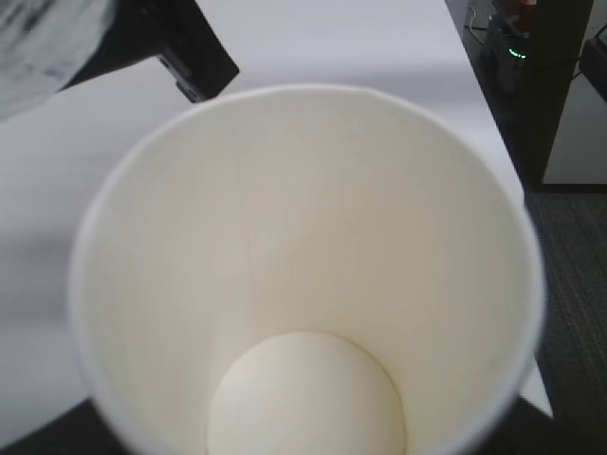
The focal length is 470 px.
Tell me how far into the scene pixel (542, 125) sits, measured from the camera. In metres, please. around 1.325 m
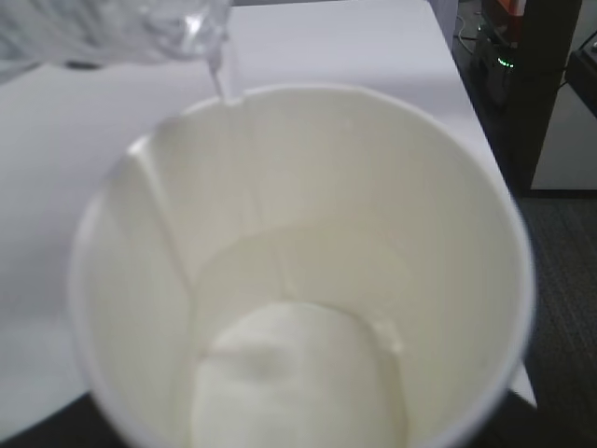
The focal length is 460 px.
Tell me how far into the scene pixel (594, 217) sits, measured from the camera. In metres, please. around 1.251 m
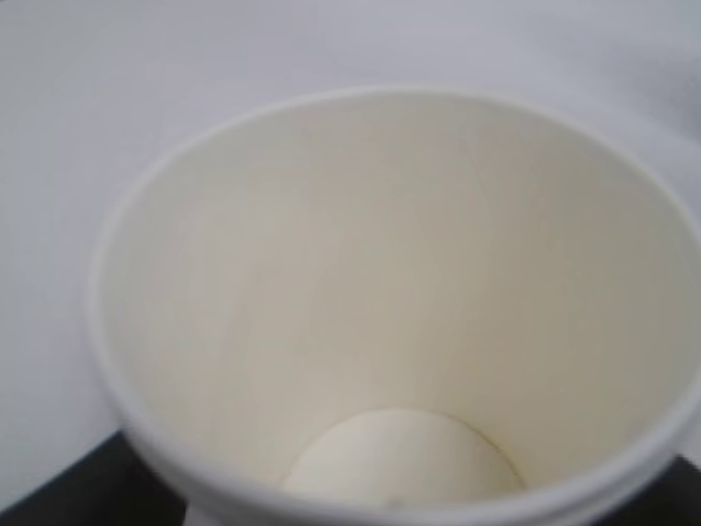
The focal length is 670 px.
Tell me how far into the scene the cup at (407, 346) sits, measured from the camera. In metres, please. around 0.144 m
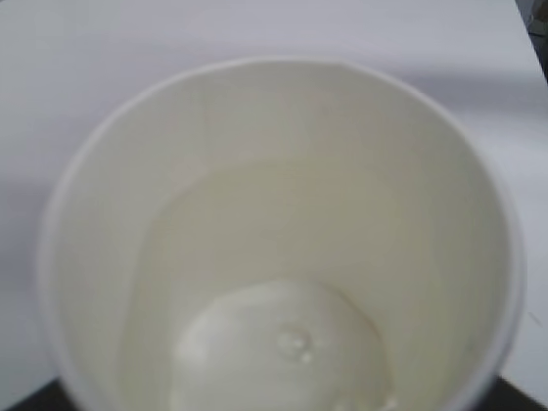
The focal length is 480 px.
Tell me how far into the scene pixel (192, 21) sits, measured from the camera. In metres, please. around 0.503 m
